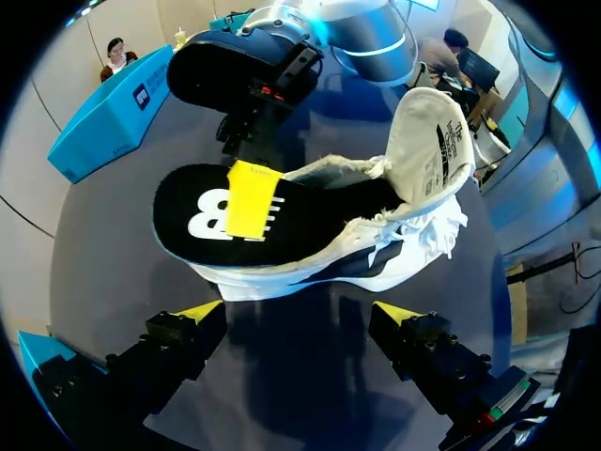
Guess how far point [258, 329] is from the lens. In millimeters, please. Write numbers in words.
One hundred seventy-nine millimetres.
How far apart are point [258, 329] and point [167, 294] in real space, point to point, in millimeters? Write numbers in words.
One hundred fifteen millimetres.
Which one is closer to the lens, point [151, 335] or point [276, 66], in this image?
Point [151, 335].
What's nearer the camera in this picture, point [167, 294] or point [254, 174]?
Point [254, 174].
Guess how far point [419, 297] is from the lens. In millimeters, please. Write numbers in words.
One hundred ninety-one millimetres.
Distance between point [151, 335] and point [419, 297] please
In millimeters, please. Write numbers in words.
Two hundred forty-four millimetres.
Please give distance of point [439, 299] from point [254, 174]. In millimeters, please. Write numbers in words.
Two hundred forty-four millimetres.
